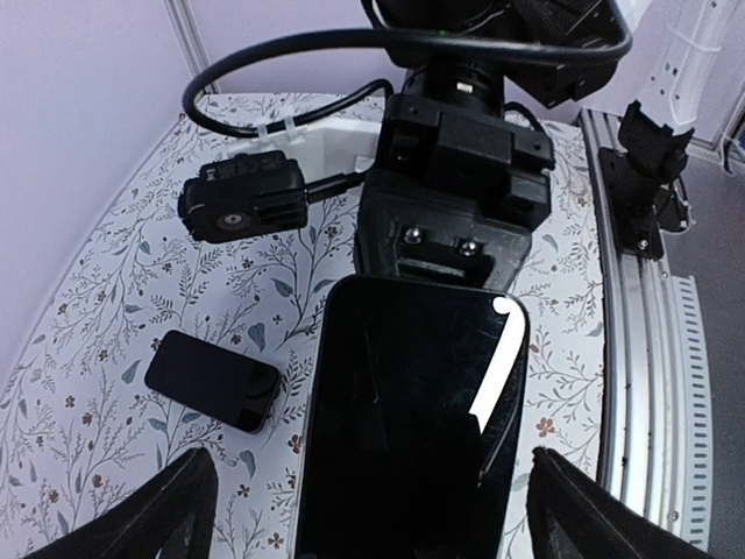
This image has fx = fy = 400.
Q1. Which side of the photo is the floral table cover at column 86, row 433 not on, right or left?
[A] left
[B] right
A1. [B]

Q2. Of two statements, 'the black phone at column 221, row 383 is left of the centre' and 'the black phone is right of the centre', which is true, the second or the first?
[A] the first
[B] the second
A2. [A]

Q3. With col = int(2 * x / width), which index would the black phone get, column 1 or column 0?
[A] column 0
[B] column 1
A3. [A]

